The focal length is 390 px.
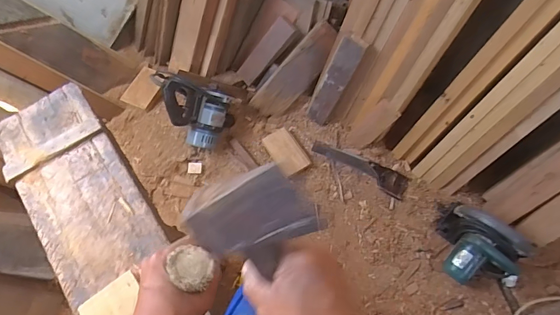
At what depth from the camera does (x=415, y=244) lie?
49.68 inches

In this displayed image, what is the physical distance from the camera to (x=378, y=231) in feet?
4.317

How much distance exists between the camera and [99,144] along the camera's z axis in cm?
75.7

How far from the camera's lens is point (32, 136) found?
2.532ft

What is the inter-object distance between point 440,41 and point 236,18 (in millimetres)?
665

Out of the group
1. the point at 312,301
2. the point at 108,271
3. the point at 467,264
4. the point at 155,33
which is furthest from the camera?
the point at 155,33

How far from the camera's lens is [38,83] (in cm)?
118.0

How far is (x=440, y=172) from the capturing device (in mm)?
1272

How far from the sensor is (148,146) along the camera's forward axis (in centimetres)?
135.0

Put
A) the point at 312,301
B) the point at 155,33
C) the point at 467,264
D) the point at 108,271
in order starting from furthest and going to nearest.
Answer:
the point at 155,33 > the point at 467,264 > the point at 108,271 > the point at 312,301

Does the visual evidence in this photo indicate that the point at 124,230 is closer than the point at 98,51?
Yes

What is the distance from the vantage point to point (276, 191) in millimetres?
303

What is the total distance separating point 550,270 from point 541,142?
0.415 meters

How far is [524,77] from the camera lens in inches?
36.90

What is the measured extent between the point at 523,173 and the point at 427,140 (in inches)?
11.27

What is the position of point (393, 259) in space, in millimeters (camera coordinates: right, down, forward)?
(370, 334, 1266)

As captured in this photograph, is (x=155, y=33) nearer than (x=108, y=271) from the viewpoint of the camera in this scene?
No

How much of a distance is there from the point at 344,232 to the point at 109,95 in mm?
959

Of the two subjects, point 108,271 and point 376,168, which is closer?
point 108,271

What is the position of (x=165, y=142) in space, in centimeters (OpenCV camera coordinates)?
(-39.7, -5.0, 133.8)

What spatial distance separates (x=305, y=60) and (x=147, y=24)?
63.0 cm

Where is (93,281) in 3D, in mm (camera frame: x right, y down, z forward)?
(-315, 210, 654)

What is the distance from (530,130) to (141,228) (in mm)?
961
